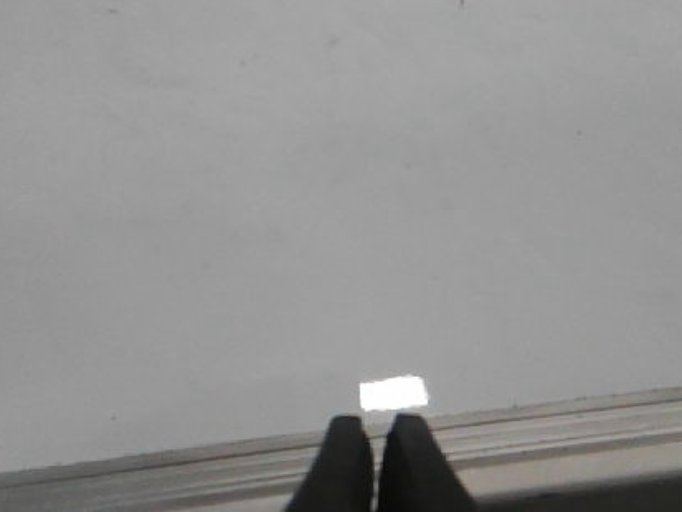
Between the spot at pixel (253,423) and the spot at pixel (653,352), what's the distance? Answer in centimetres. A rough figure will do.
9
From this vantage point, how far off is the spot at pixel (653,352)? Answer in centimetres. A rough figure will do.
18
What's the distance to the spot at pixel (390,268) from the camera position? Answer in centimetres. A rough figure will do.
18
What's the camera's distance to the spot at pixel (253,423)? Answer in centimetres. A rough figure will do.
18
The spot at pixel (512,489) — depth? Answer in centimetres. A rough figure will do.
17
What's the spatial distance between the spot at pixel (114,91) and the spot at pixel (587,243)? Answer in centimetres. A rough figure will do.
11
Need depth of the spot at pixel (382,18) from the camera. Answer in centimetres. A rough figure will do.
19
